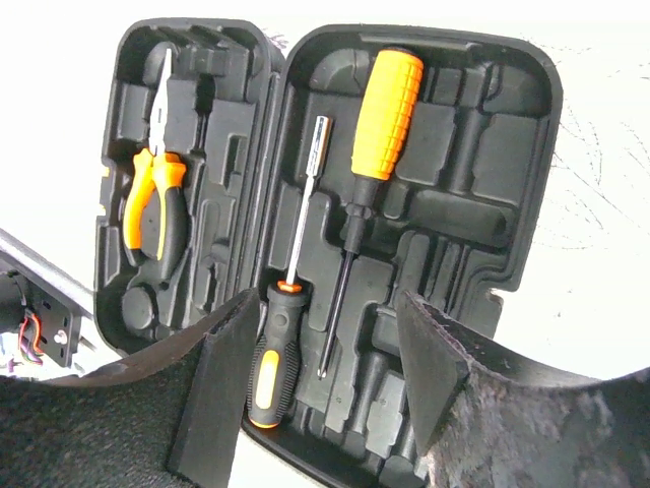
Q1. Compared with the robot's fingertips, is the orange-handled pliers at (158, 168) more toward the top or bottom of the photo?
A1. top

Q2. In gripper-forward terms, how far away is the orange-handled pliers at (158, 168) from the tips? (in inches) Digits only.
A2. 5.7

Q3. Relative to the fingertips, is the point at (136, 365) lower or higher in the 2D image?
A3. lower

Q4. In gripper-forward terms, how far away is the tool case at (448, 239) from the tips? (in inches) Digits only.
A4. 1.9

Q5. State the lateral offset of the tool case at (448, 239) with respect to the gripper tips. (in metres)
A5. right by 0.060

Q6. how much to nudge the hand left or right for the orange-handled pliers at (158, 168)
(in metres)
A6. left by 0.121

